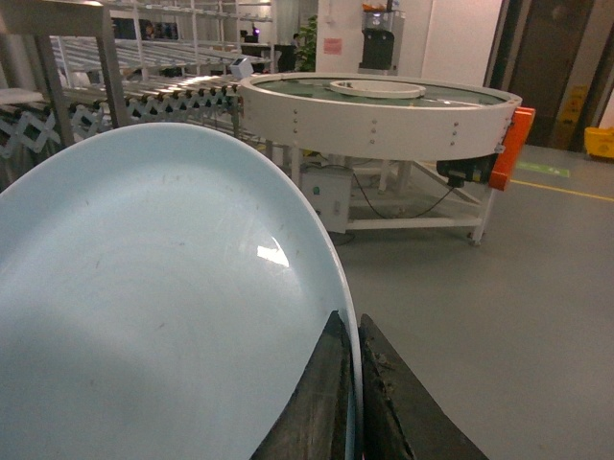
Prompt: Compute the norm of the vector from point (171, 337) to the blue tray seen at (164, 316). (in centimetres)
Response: 0.8 cm

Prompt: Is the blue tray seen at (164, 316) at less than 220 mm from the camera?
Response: yes

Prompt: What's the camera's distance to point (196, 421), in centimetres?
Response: 11.1 cm

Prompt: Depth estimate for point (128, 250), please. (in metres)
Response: 0.141 m

